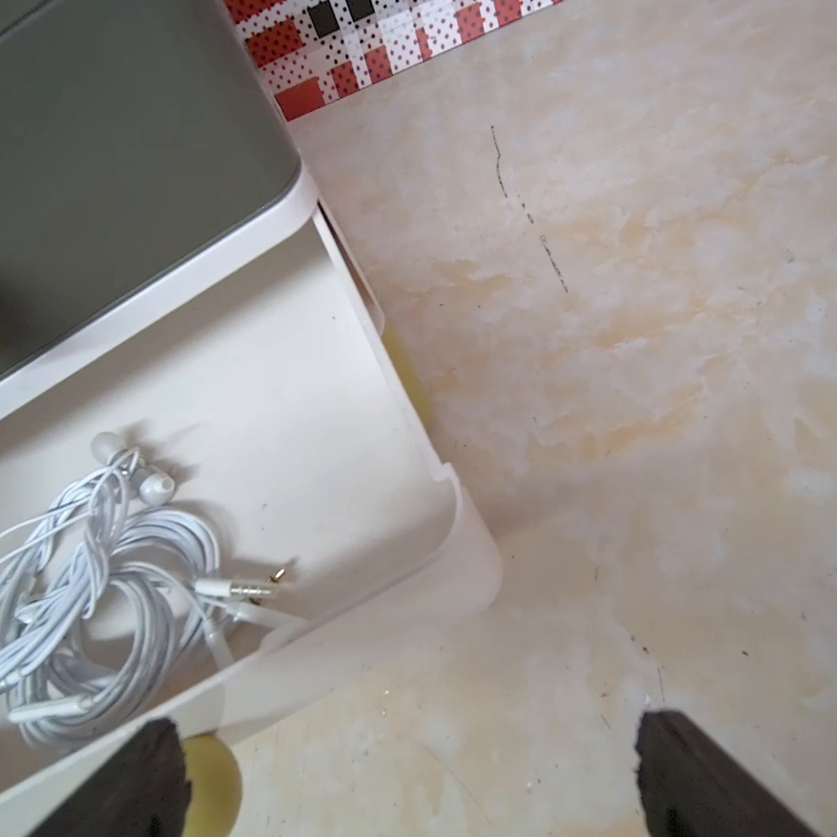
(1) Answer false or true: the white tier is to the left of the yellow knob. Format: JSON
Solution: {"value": "false"}
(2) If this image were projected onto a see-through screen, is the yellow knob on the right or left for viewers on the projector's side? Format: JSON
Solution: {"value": "left"}
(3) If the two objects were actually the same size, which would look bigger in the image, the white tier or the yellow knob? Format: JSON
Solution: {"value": "the yellow knob"}
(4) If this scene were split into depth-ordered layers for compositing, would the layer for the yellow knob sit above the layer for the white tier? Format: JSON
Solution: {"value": "yes"}
